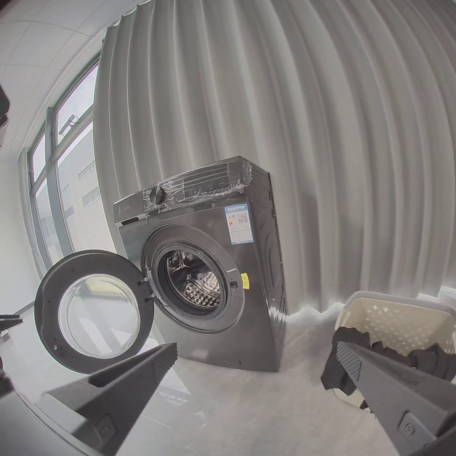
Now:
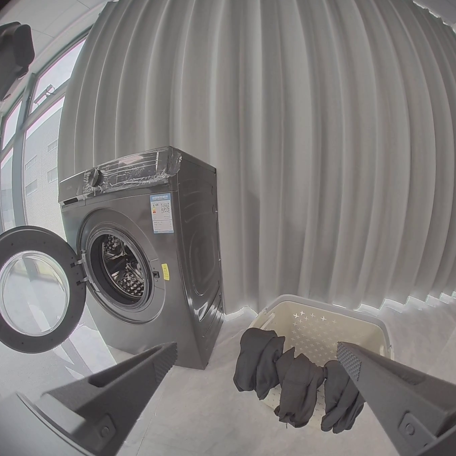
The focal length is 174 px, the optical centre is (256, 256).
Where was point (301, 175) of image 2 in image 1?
[353, 170]
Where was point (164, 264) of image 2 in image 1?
[244, 274]
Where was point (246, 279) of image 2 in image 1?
[306, 279]
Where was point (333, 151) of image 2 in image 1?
[379, 142]
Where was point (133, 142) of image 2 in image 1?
[176, 158]
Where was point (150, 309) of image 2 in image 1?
[225, 318]
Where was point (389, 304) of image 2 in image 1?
[446, 292]
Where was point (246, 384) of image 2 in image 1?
[338, 382]
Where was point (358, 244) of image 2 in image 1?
[413, 233]
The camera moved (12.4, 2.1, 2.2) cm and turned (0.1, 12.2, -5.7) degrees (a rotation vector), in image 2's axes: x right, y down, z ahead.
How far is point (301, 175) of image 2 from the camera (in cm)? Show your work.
In image 1: (353, 170)
Lens distortion: too large to triangulate
Estimated depth ≈ 79.1 cm
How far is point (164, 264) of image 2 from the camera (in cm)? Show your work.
In image 1: (244, 274)
Lens distortion: too large to triangulate
Estimated depth ≈ 49.2 cm
